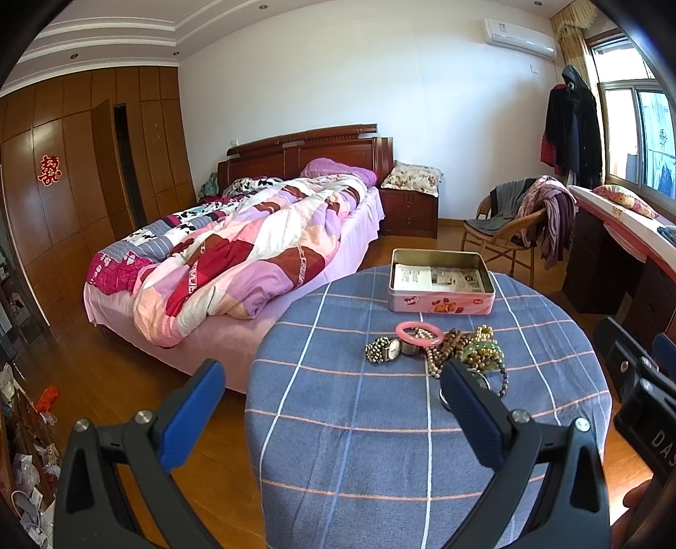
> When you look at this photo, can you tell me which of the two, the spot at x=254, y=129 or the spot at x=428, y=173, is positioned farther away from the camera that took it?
the spot at x=254, y=129
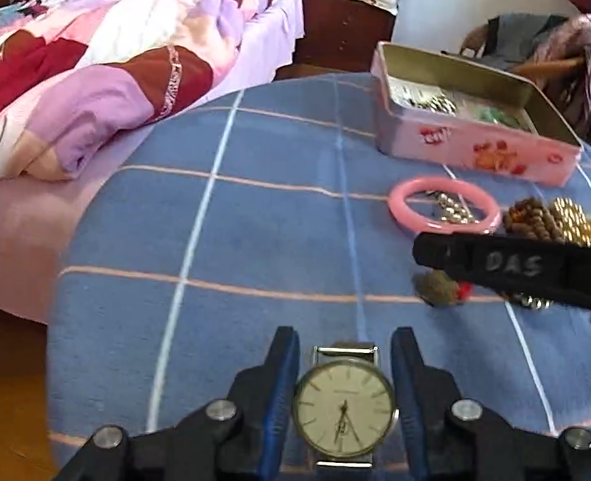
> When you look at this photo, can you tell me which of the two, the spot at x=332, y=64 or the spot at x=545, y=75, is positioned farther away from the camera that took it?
the spot at x=332, y=64
